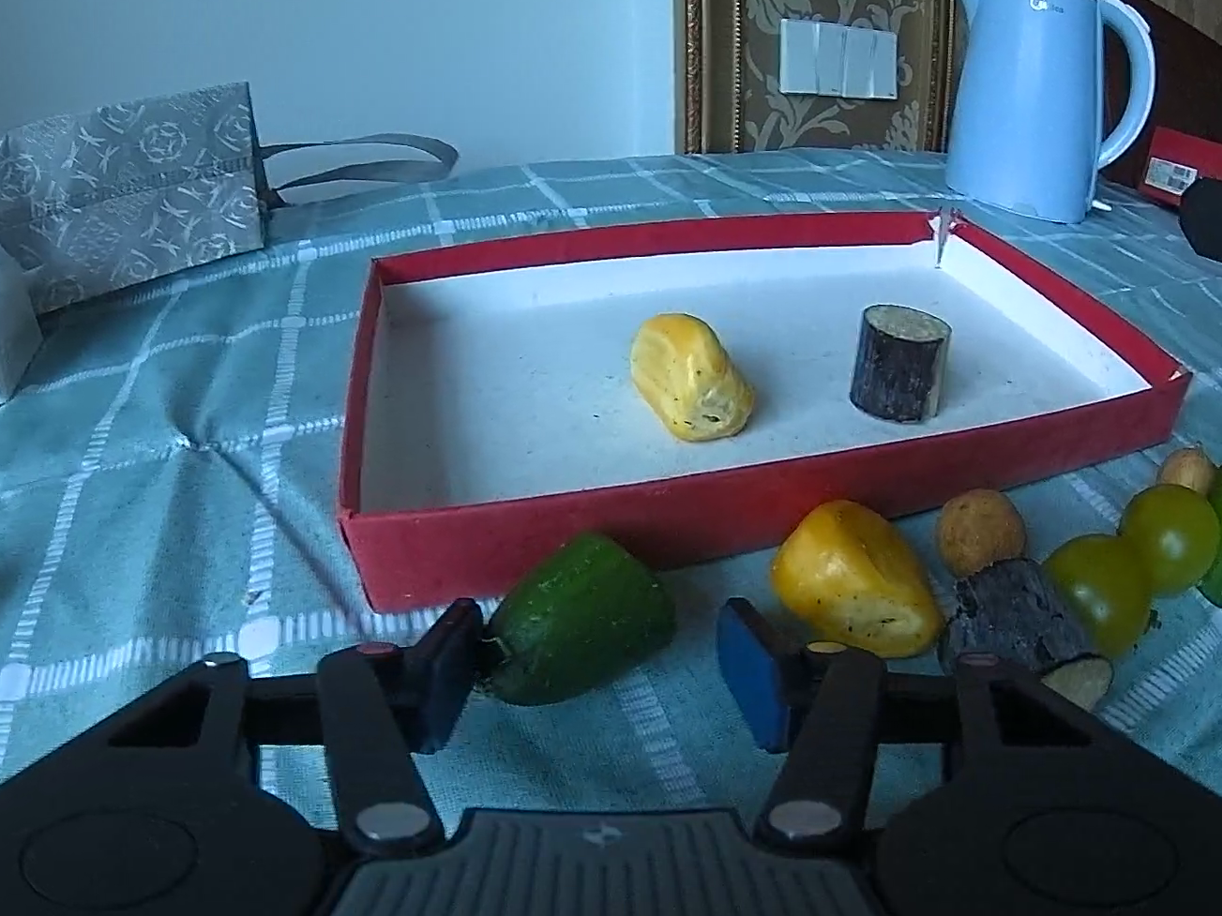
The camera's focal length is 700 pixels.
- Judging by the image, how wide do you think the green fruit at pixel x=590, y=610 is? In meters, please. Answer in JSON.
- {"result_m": 0.029}
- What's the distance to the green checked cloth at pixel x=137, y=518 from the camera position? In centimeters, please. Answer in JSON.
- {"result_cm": 20.1}
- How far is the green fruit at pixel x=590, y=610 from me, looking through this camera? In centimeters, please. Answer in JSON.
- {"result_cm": 14.2}
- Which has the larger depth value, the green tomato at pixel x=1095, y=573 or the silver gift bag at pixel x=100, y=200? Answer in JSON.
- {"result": "silver gift bag"}
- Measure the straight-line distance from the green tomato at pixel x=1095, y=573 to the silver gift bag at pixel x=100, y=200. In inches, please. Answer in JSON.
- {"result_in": 21.0}
